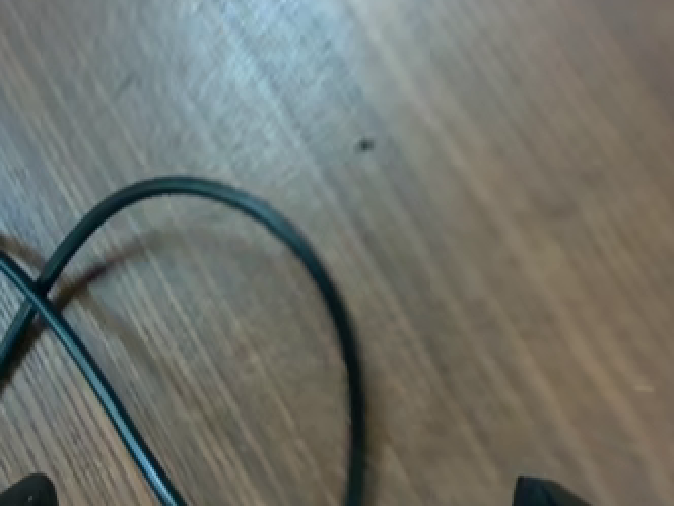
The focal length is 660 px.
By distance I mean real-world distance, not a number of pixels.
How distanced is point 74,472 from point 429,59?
11.7 centimetres

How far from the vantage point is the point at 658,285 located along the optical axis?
137 millimetres

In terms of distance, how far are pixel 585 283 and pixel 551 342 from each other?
0.046 feet

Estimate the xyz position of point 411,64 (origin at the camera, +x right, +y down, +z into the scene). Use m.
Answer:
(0.016, -0.041, 0.145)

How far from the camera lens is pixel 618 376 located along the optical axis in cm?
13.5

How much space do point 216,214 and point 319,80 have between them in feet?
0.12

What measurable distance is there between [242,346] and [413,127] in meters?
0.06

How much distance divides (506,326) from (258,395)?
0.174 ft

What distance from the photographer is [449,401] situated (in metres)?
0.14

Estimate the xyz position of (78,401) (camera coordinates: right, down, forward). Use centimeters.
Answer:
(-5.6, 3.2, 13.9)

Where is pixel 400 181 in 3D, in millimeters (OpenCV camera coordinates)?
(13, -15, 142)

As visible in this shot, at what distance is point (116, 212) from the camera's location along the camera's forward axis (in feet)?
0.43

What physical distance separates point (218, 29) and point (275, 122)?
26 mm

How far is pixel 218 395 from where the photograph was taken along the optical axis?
0.451ft

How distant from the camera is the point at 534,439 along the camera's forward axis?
134mm

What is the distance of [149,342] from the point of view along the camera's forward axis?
14.0cm

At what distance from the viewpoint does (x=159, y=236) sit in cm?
14.3

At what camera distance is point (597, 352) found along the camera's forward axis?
0.14m
